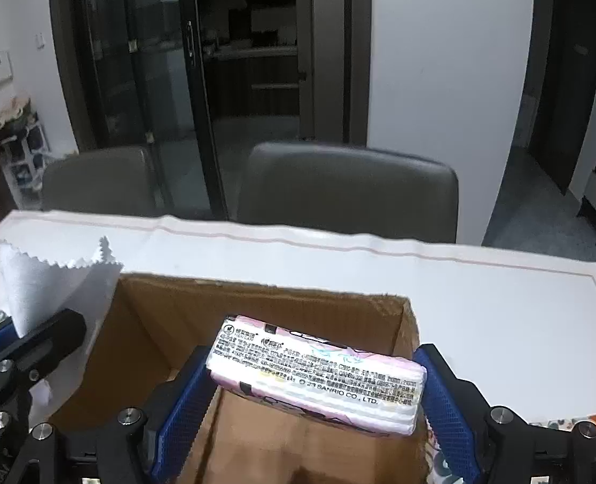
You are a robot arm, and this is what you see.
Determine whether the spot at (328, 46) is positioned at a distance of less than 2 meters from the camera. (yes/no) Yes.
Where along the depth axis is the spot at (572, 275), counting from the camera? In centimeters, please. Roughly 40.7 centimeters.
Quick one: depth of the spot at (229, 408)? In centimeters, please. Roughly 29.1 centimeters.
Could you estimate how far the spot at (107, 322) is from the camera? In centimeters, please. Roughly 22.5 centimeters.
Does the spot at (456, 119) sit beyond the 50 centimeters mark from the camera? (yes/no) Yes.
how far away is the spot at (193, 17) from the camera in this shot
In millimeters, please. Roughly 1110 millimeters.
